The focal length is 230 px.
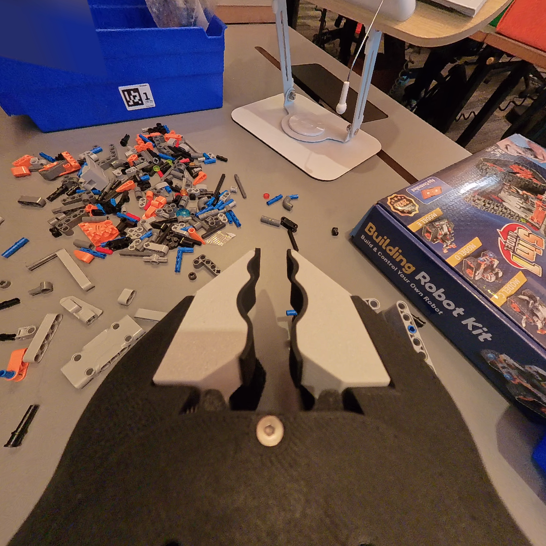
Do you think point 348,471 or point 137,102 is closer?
point 348,471

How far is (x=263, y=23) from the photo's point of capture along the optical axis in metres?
0.655

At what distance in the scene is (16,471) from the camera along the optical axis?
146mm

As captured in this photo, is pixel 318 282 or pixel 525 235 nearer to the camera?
pixel 318 282

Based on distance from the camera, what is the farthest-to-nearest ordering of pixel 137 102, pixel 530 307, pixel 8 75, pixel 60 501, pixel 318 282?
pixel 137 102 > pixel 8 75 > pixel 530 307 > pixel 318 282 > pixel 60 501

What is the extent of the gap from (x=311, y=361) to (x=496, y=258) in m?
0.231

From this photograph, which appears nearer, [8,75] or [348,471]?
[348,471]

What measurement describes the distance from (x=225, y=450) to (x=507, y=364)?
24.5 cm

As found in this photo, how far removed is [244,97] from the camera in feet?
1.406

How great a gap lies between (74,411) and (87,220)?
183 millimetres

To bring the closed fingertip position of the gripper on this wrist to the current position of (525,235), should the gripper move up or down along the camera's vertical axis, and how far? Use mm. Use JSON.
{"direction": "up", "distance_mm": 21}

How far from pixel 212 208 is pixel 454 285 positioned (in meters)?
0.255

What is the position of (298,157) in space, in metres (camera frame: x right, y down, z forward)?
(0.038, -0.172, 0.343)

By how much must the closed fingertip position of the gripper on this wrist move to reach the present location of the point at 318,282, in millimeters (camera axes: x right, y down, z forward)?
(20, 19, -50)

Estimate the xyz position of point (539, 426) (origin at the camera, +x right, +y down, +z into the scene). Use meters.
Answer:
(0.222, 0.128, 0.191)

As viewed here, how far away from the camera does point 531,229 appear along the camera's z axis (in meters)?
0.225

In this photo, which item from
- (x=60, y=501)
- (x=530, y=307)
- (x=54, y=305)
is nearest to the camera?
(x=60, y=501)

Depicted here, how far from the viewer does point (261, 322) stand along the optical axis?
0.214m

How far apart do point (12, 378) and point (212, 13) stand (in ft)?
1.595

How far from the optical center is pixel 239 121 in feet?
1.241

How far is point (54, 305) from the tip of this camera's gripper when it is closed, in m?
0.204

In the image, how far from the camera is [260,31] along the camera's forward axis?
0.620m

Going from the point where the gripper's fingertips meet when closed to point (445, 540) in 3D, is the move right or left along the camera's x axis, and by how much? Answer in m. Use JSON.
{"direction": "right", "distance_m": 0.027}

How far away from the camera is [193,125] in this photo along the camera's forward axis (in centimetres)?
36.6

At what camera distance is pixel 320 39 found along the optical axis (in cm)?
238.4

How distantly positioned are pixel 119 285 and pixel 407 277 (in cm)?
27.9

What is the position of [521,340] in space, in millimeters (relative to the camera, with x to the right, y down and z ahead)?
(182, 50, 168)
